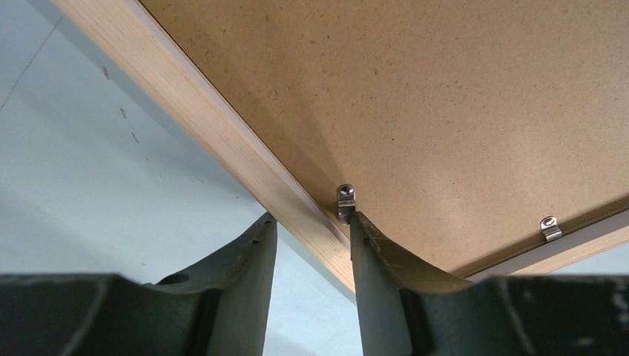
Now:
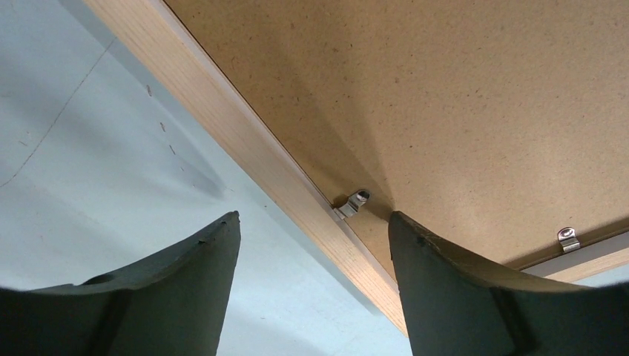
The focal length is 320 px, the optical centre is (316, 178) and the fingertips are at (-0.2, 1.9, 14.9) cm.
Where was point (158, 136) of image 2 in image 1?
[120, 123]
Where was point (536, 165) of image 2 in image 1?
[517, 155]
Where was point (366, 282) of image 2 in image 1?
[346, 274]
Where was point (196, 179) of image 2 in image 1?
[162, 170]
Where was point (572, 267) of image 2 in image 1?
[554, 256]
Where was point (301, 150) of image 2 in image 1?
[282, 146]
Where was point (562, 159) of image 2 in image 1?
[542, 148]
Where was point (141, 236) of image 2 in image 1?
[106, 232]
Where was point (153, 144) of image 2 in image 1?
[116, 132]
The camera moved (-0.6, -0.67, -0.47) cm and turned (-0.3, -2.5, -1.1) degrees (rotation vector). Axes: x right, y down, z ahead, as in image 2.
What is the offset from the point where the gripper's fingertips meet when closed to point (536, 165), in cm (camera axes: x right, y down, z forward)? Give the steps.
In image 1: (517, 155)
Lens distortion: small
Without the rotation = (517, 155) rotated by (0.3, 2.5, 1.1) degrees = (538, 157)
Disparity in y = 157 - 165 = -8 px, too small to triangulate
Depth ~ 14.5 cm
Right of the camera = (x - centre x) * depth / focal length = (536 - 316) * 14.5 / 320 = 10.0 cm
Down from the camera = (y - centre y) * depth / focal length = (165 - 178) * 14.5 / 320 = -0.6 cm
Offset = (right, down, depth) - fingertips = (10.0, -0.6, 14.5) - (-0.2, 1.9, 14.9) = (10.2, -2.5, -0.4) cm
Would closing now pinch that exact spot? no
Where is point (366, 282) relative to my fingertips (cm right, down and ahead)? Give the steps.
In image 1: (346, 274)
Lens distortion: small, but the point shifts too little to triangulate reliably
Depth ~ 17.3 cm
Right of the camera = (x - centre x) * depth / focal length = (366 - 316) * 17.3 / 320 = 2.7 cm
Down from the camera = (y - centre y) * depth / focal length = (282 - 178) * 17.3 / 320 = 5.6 cm
Offset = (right, down, depth) - fingertips = (2.7, 5.6, 17.3) - (-0.2, 1.9, 14.9) = (2.9, 3.7, 2.4) cm
Would closing now pinch that exact spot? no
